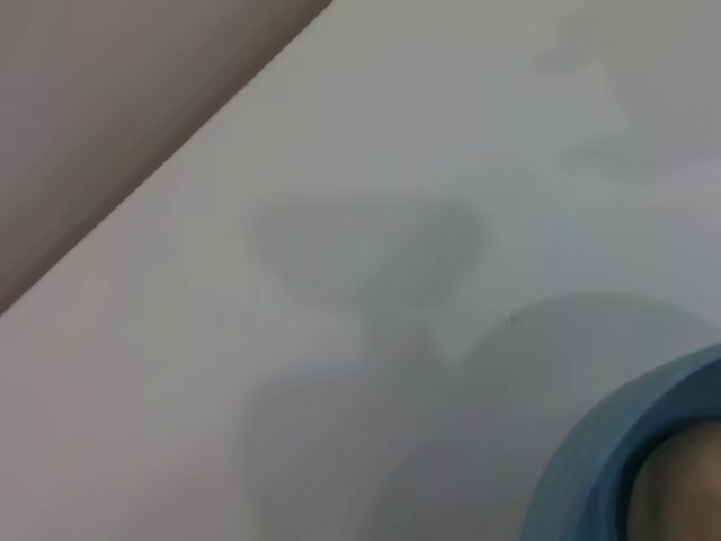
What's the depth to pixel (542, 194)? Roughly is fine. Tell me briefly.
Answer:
Pixel (542, 194) lies at roughly 12 in from the camera.
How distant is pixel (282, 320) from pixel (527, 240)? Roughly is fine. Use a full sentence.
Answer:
The vector from pixel (527, 240) to pixel (282, 320) has a length of 5 in.
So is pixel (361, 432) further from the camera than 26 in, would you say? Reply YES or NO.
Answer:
NO.
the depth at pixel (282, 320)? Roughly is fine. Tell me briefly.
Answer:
Pixel (282, 320) lies at roughly 12 in from the camera.
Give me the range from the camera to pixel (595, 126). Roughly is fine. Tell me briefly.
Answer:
The picture puts pixel (595, 126) at a depth of 13 in.
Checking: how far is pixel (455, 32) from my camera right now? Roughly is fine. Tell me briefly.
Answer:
The range from the camera to pixel (455, 32) is 14 in.
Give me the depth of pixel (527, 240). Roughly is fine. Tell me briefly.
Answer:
Pixel (527, 240) is at a depth of 12 in.
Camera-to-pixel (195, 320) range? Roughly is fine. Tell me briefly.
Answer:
Pixel (195, 320) sits 13 in from the camera.
